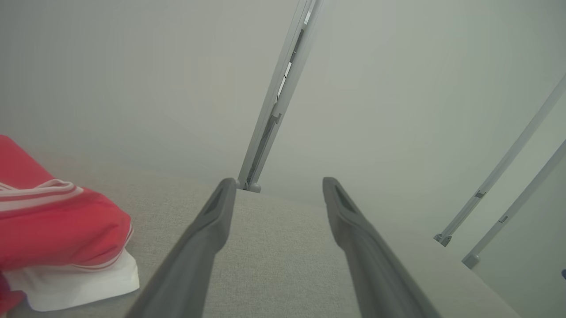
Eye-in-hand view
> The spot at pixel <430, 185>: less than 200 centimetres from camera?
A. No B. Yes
B
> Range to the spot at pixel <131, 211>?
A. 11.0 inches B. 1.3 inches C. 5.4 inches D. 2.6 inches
A
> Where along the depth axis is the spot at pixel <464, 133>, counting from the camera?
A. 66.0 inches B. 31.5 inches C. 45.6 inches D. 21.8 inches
B
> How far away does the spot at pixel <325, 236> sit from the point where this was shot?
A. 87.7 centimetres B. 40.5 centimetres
B
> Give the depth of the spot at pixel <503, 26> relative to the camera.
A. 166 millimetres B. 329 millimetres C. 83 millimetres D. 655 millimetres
D
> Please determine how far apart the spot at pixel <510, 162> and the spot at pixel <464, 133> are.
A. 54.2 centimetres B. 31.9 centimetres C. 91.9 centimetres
B
